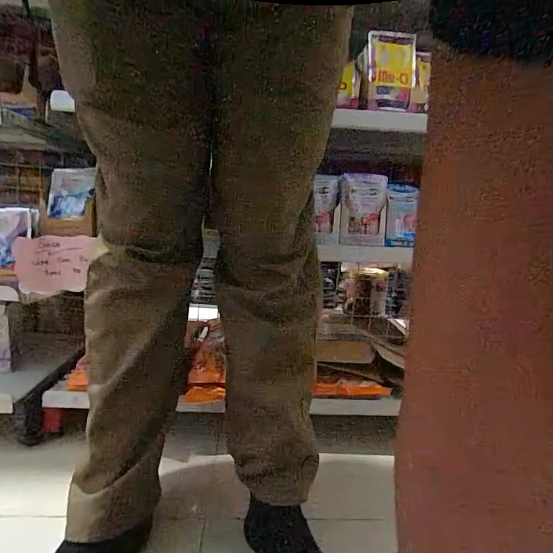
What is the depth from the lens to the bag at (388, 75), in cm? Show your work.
Opposite edges: (391, 32), (391, 110)
Actual size across the line of sight: about 14.4 cm
Size in the image = 110 - 32 = 78 px
Focal length: about 390 px
Depth = focal length * actual size / size in the image = 390 * 14.4 / 78 = 72.0 cm
